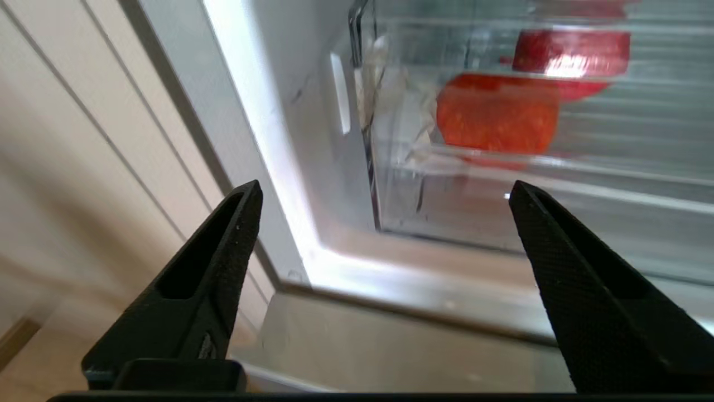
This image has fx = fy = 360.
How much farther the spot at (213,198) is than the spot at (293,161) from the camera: 0.068 m.
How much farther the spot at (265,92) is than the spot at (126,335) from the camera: 0.095 m.
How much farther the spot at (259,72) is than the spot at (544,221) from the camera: 0.052 m.
